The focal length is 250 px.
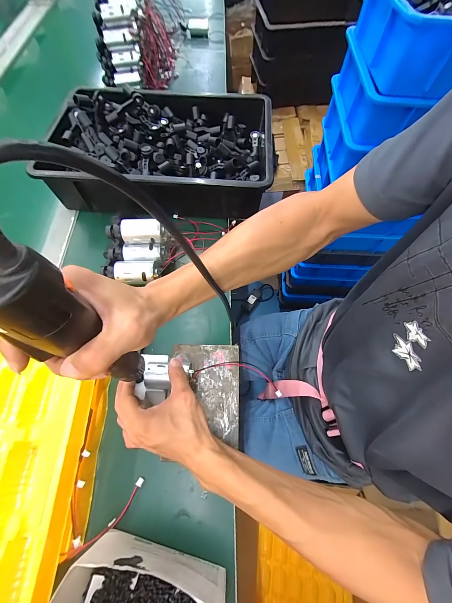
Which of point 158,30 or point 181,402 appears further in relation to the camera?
point 158,30

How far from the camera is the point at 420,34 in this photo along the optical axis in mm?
345

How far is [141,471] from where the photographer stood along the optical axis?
313mm

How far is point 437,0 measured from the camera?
1.335 ft

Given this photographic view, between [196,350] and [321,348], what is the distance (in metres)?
0.224

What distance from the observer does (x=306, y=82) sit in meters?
1.076

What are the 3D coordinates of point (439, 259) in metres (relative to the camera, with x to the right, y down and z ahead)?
(0.170, -0.033, 0.199)

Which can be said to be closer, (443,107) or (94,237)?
(443,107)

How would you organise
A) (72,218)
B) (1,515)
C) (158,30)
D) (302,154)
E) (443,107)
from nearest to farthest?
(443,107) < (1,515) < (72,218) < (158,30) < (302,154)

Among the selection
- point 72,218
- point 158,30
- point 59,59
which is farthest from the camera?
point 59,59

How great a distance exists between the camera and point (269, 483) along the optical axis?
0.253 metres

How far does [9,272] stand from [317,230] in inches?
10.97

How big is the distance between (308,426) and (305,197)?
383 millimetres

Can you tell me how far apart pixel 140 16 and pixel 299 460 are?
3.338 ft

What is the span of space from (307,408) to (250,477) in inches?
9.07

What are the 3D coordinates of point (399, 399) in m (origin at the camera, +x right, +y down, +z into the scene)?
(0.182, 0.103, 0.262)

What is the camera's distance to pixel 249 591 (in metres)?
0.720

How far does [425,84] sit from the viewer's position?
389mm

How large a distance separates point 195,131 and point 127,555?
67.3 cm

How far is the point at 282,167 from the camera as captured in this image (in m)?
0.945

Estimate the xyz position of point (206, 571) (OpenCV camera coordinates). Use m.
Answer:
(-0.020, 0.274, 0.253)

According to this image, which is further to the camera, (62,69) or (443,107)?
(62,69)

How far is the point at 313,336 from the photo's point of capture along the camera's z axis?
50.2 centimetres
